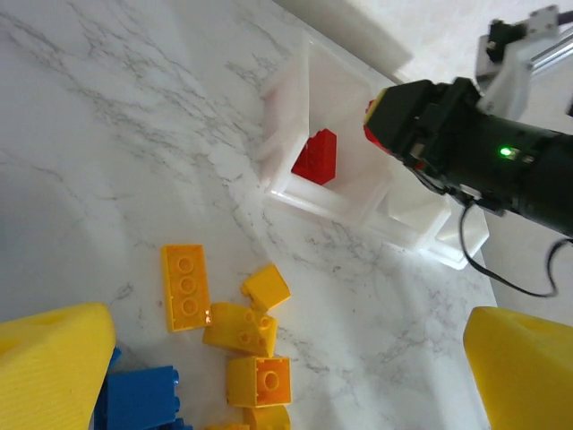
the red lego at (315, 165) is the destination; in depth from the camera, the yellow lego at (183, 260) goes farther
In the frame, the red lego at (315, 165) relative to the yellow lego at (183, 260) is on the right.
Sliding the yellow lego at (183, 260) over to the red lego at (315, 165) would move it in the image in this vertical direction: up.
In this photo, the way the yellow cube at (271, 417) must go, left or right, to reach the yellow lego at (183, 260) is left.
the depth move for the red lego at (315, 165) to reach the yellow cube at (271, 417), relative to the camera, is closer
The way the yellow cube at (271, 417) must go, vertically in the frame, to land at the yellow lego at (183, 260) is up.
